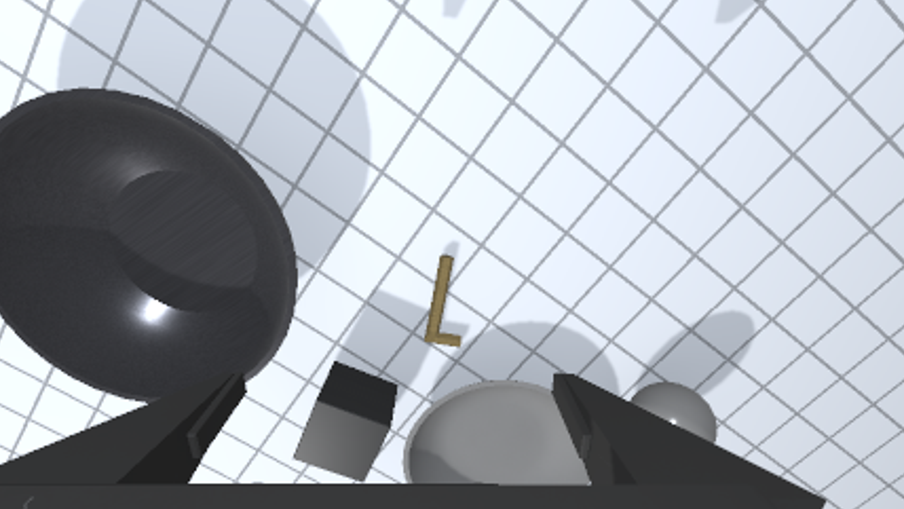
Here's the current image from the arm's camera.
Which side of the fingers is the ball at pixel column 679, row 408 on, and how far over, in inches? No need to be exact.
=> Right by 5 inches
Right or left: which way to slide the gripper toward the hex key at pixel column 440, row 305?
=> Right
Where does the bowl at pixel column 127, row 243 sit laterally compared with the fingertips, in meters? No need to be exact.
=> Left by 0.13 meters
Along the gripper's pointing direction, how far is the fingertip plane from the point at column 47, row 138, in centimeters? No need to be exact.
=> 7 centimeters
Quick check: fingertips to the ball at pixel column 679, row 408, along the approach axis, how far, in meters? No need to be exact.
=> 0.05 meters
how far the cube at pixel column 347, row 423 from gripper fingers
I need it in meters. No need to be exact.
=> 0.08 meters
